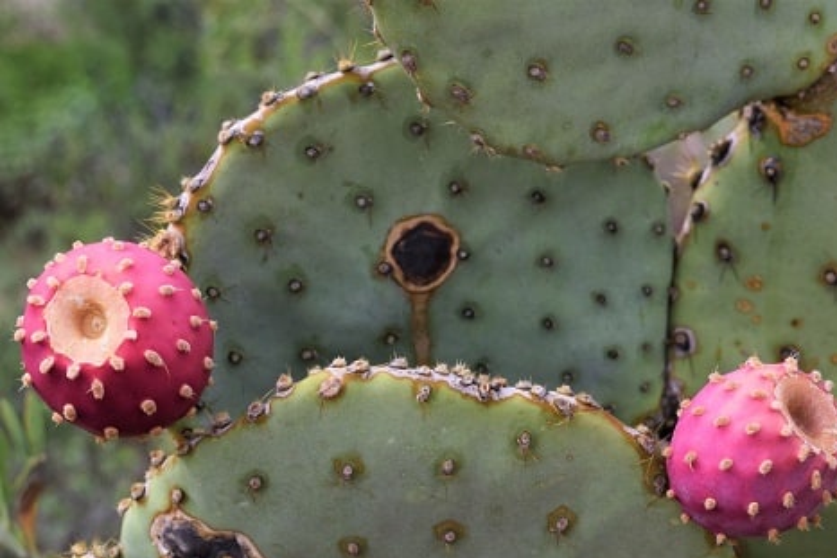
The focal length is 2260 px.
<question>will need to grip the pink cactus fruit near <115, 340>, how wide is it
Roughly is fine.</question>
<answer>5 centimetres.</answer>
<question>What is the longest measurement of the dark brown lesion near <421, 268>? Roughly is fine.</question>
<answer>4 centimetres.</answer>
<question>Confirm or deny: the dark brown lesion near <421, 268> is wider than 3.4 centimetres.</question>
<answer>No.</answer>
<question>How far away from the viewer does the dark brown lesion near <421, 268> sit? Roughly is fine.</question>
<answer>67 centimetres.</answer>
